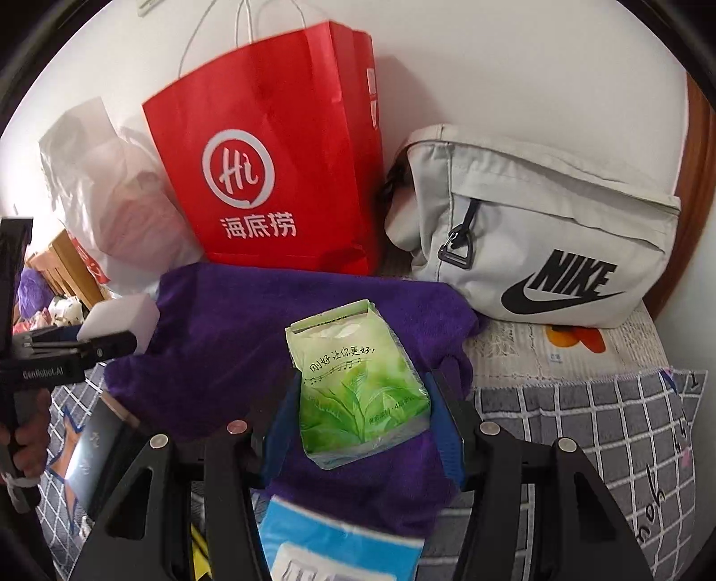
How far back from the lens is the red paper bag @ (278, 147) (cm)? Just the number. 20
What is the Euclidean distance between the green tissue pack @ (358, 384) and the grey Nike bag @ (537, 223) (cm)? Just the number. 19
What is the distance between the red paper bag @ (278, 147) and the spot at pixel (250, 268), measured point to point (cm)? Just the number. 15
Less than 40 cm from the camera: is that where the grey Nike bag @ (537, 223) is? Yes.
